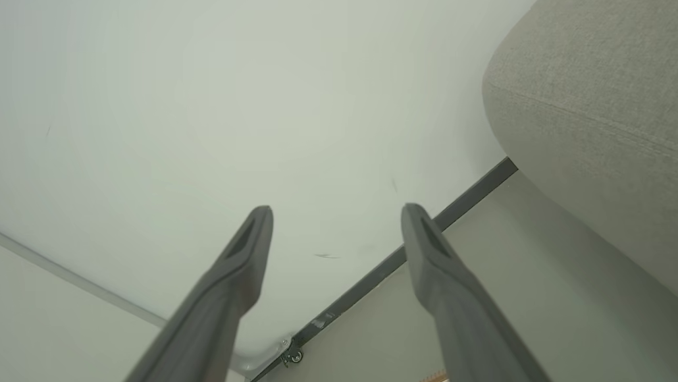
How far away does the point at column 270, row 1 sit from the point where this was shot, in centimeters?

61.5

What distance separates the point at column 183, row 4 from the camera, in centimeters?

60.6

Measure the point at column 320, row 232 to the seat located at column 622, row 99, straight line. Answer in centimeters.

66.1

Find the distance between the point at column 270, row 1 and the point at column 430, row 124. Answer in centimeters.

39.2

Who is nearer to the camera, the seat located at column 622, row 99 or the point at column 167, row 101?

seat located at column 622, row 99

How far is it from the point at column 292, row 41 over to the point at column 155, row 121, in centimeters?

33.6

